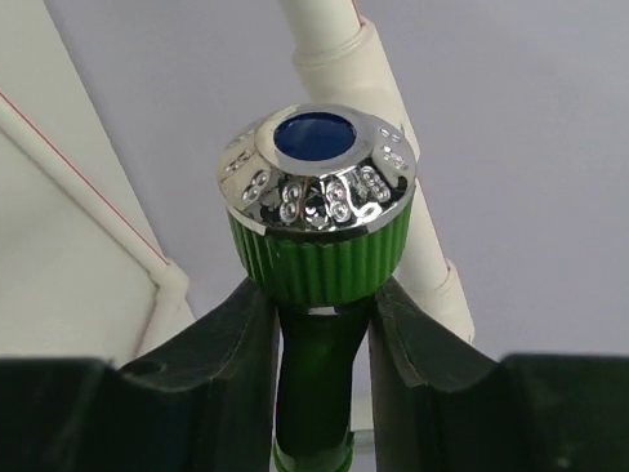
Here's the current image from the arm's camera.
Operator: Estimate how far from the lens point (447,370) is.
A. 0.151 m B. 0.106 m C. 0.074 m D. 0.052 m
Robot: C
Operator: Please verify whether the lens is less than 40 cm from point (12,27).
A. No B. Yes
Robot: A
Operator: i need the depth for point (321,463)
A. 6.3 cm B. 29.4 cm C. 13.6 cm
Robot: C
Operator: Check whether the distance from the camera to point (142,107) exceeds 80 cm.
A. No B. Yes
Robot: A
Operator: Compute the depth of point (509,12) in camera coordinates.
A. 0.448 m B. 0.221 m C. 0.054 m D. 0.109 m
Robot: A
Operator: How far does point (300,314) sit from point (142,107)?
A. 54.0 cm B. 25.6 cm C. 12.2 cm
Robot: A
